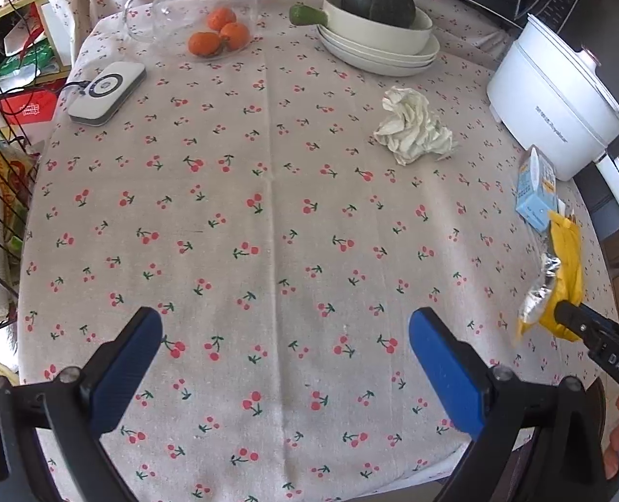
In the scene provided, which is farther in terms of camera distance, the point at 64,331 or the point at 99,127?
the point at 99,127

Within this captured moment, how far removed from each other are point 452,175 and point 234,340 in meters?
0.258

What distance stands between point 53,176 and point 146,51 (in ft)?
0.674

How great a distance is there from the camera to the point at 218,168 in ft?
0.780

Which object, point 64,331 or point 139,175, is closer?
point 64,331

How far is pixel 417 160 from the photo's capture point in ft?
0.947

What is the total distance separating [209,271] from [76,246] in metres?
0.115

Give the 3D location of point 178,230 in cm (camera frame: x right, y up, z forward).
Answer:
(-9.9, 1.5, 21.2)

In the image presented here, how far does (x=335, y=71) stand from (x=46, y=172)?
34.4cm

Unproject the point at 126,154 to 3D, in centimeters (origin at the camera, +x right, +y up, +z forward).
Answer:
(-16.4, 8.5, 22.3)

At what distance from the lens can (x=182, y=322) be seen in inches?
7.44

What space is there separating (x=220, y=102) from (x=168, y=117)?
0.055 metres

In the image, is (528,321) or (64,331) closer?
(64,331)

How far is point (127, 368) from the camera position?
0.077 meters

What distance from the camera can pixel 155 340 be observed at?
10.0 centimetres

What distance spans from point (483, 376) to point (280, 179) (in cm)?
21.4

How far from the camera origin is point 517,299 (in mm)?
240

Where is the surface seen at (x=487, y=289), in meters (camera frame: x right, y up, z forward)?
(0.161, -0.037, 0.235)

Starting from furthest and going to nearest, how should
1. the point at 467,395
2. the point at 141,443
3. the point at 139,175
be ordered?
1. the point at 139,175
2. the point at 141,443
3. the point at 467,395

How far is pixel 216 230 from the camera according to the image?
0.219 metres

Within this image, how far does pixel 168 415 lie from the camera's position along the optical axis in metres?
0.163

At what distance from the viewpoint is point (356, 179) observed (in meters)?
0.263

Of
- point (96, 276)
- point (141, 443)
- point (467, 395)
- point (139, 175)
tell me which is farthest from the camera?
point (139, 175)
